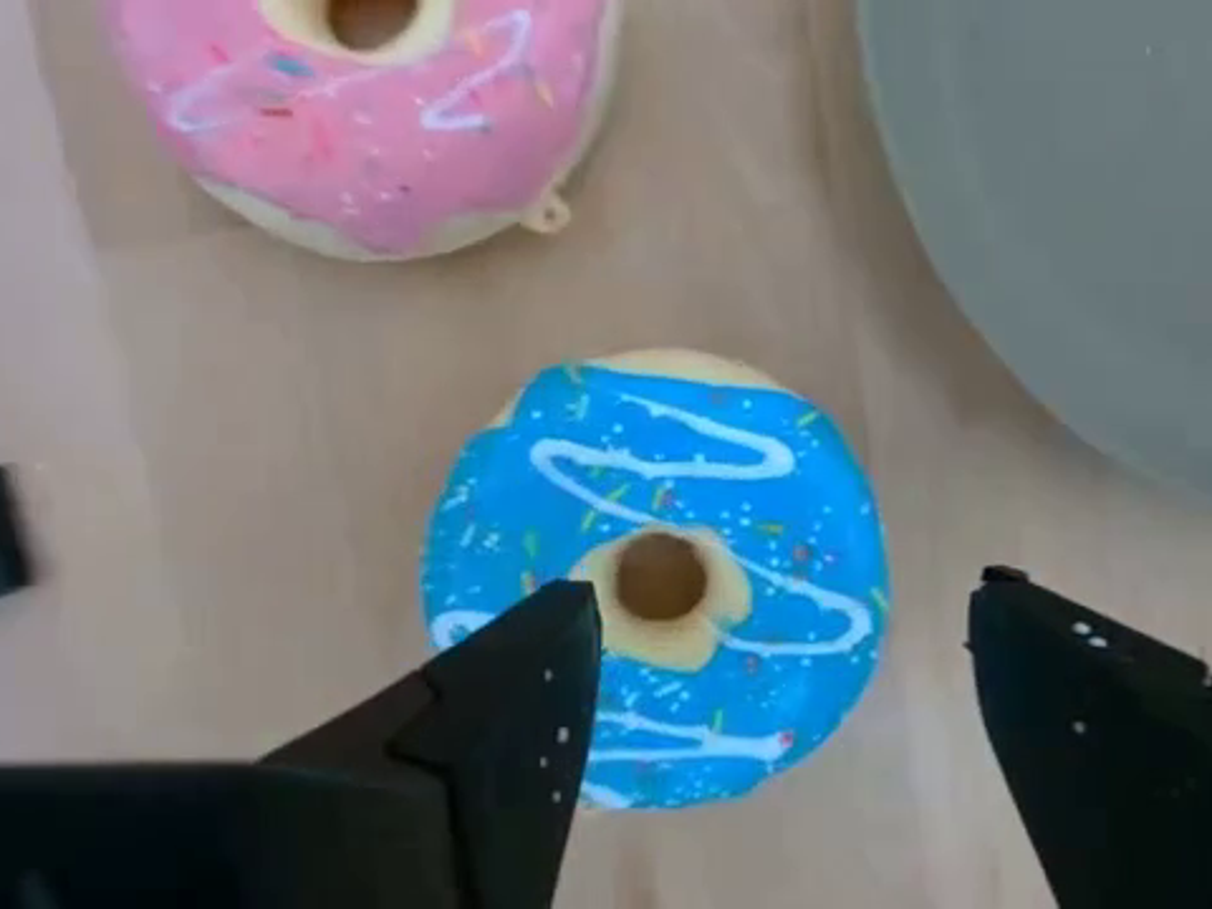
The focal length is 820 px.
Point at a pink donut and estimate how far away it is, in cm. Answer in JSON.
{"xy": [362, 102], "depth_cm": 12.5}
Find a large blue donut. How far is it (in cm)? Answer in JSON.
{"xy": [657, 582], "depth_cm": 15.1}
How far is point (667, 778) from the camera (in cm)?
14.5
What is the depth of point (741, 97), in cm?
15.7
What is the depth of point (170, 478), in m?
0.156
